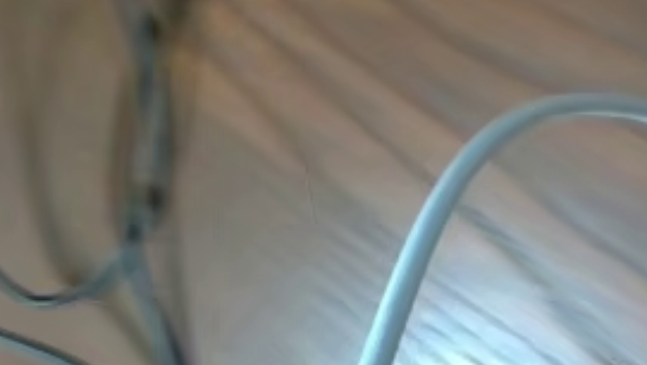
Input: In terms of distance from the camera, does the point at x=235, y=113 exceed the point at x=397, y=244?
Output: yes
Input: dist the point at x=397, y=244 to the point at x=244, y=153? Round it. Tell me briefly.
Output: Estimated: 2 inches.
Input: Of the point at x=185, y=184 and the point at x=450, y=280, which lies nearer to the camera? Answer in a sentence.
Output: The point at x=450, y=280 is closest.
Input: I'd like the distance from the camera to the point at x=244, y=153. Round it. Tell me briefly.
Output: About 9 inches from the camera.
